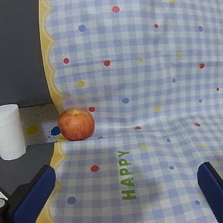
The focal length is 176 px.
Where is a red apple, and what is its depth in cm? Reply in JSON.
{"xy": [77, 124], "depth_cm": 35.8}
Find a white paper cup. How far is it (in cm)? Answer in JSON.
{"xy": [7, 132], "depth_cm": 29.4}
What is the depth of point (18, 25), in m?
0.275
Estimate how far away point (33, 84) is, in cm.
32.9
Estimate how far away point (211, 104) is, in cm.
45.7
